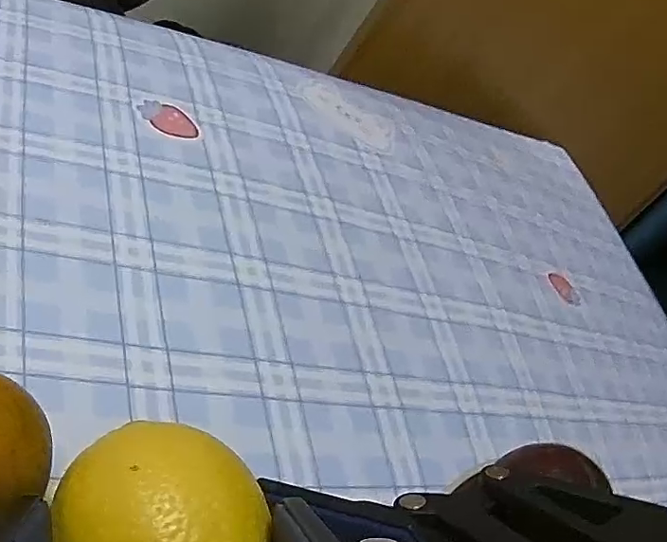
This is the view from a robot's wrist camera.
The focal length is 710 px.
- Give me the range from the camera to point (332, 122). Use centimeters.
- 39.6 centimeters
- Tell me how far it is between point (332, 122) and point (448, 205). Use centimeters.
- 8.1 centimeters
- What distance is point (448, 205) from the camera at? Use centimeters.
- 40.9 centimeters
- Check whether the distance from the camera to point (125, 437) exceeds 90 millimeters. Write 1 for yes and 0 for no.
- 1
